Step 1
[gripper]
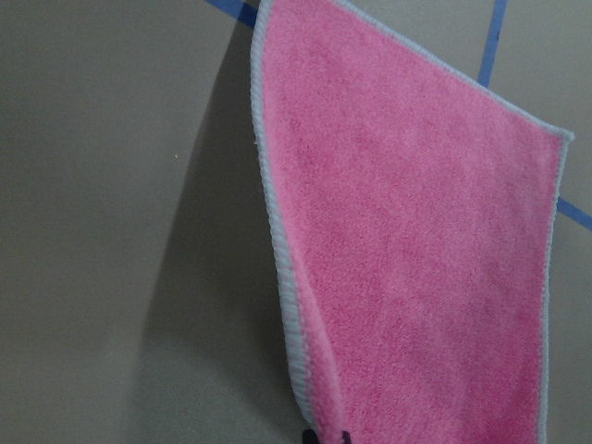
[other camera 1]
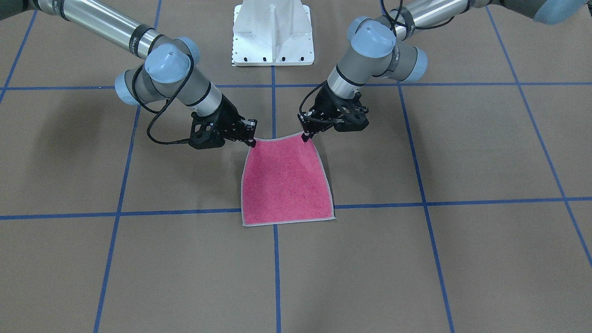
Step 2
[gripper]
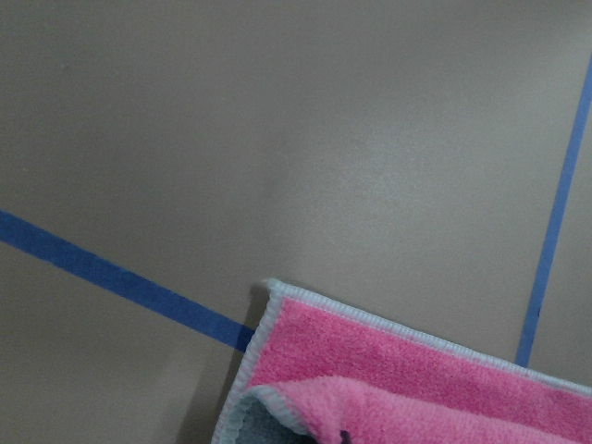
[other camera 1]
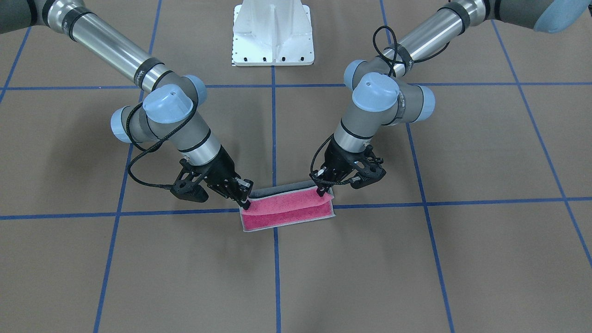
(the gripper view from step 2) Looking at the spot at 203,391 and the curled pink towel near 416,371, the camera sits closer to the spot at 203,391.
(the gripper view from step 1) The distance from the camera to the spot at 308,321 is 17.3 cm.
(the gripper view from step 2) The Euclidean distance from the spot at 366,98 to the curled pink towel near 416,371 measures 14.2 cm.
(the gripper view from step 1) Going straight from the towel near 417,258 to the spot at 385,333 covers 4.7 cm.
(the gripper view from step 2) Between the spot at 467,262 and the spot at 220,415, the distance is 15.0 cm.
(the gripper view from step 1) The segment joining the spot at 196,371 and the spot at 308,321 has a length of 5.9 cm.
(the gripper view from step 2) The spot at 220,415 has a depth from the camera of 17.7 cm.
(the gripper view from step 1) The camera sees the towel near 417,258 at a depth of 24.6 cm.
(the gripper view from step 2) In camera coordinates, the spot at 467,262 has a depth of 23.5 cm.
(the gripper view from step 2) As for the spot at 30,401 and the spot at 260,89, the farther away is the spot at 260,89.
